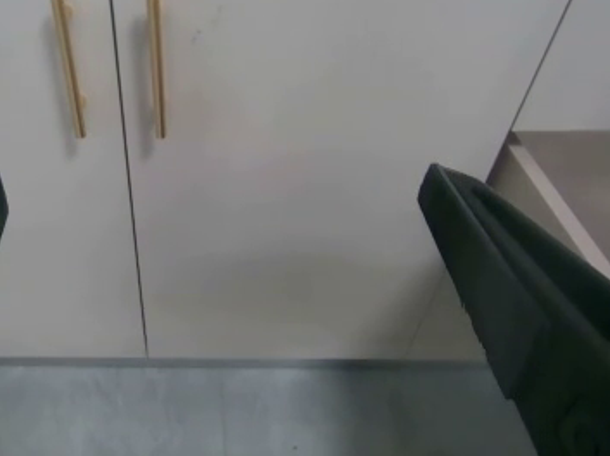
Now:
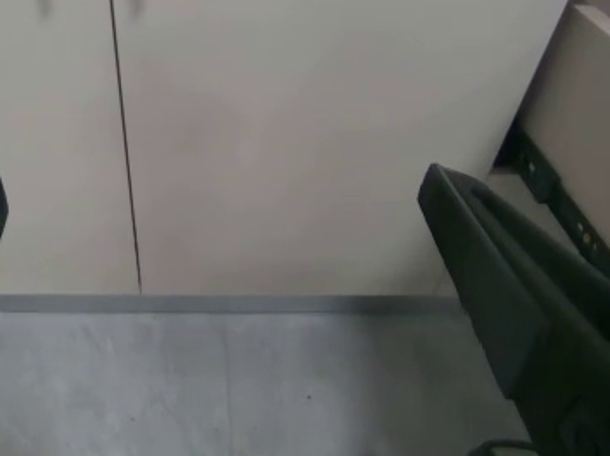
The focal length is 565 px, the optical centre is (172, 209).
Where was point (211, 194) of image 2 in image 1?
[209, 282]
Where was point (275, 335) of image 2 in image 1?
[266, 389]
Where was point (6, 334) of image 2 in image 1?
[26, 387]
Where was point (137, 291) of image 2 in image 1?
[143, 353]
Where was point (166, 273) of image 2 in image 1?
[170, 341]
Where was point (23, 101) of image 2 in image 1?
[50, 215]
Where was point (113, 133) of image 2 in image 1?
[125, 238]
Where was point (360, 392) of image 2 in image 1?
[340, 443]
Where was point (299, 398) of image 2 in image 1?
[287, 447]
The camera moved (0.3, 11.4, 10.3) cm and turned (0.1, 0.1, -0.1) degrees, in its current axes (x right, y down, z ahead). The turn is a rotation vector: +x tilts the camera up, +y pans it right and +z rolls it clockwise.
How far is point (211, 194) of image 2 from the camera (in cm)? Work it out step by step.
Same point in image 1: (209, 282)
Lens distortion: small
Without the rotation = (209, 282) rotated by (-0.1, -0.1, 0.1) degrees = (208, 283)
Parallax in y = 283 - 194 = 89 px
Pixels from centre = 283 - 209 = 74 px
Depth = (focal length * move down - pixels from centre * move ahead) / parallax = (565 * 11.4 - 74 * 10.3) / 89 = (6441 - 762.2) / 89 = 5678.8 / 89 = 63.8 cm
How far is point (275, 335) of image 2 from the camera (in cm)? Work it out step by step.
Same point in image 1: (266, 389)
Lens distortion: small
Without the rotation = (266, 389) rotated by (-0.1, -0.1, 0.1) degrees = (265, 390)
Parallax in y = 390 - 335 = 55 px
Pixels from centre = 390 - 209 = 181 px
Depth = (focal length * move down - pixels from centre * move ahead) / parallax = (565 * 11.4 - 181 * 10.3) / 55 = (6441 - 1864.3) / 55 = 4576.7 / 55 = 83.2 cm
